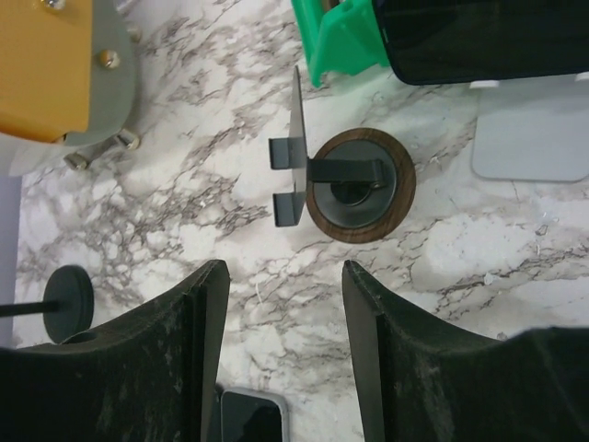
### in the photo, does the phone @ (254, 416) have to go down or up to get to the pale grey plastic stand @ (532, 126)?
up

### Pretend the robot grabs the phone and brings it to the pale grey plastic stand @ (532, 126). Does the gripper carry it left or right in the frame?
right

